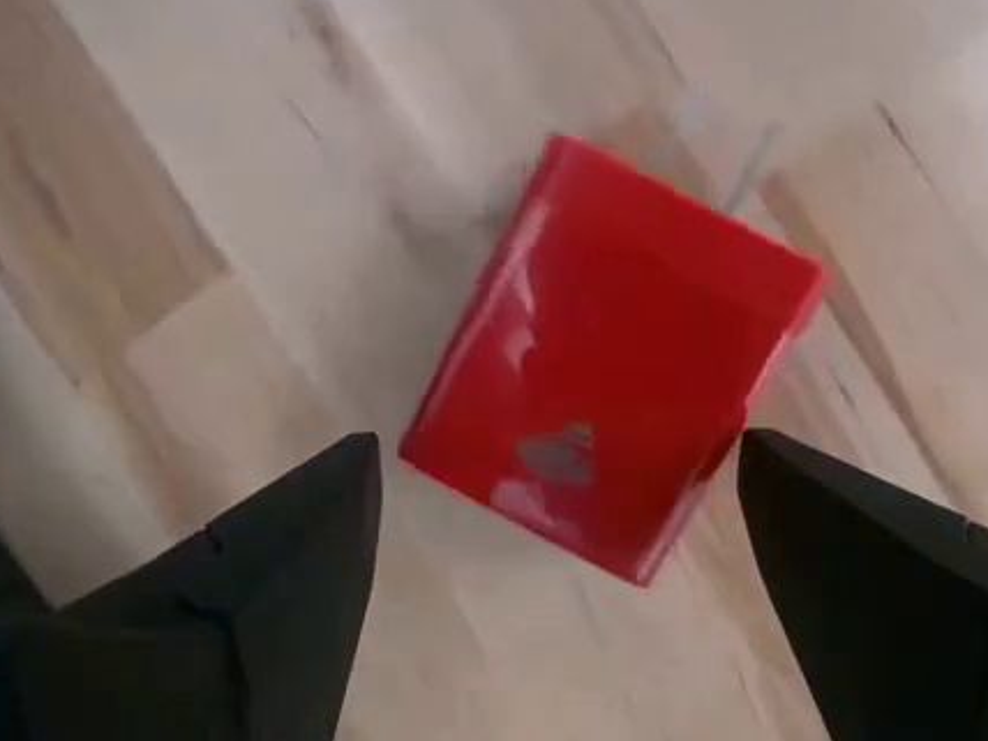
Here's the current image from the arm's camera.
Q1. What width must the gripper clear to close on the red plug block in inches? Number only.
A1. 1.6

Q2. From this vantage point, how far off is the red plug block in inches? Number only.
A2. 4.0

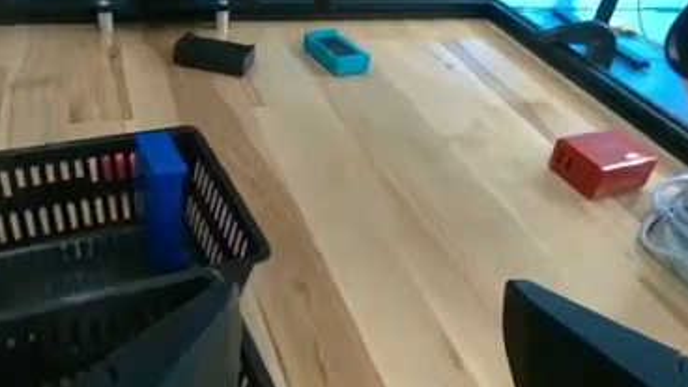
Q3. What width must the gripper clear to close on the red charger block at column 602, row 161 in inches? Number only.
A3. 2.6

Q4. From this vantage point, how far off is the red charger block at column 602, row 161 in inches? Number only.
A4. 16.0

